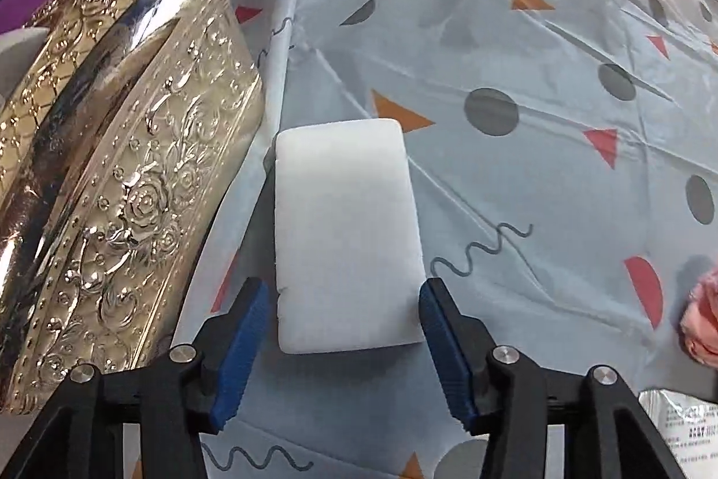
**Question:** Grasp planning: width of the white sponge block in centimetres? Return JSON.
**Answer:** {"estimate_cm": 5.5}

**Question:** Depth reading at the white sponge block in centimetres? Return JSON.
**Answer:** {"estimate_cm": 13.4}

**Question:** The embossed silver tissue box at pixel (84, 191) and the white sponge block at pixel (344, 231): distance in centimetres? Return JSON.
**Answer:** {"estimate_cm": 9.2}

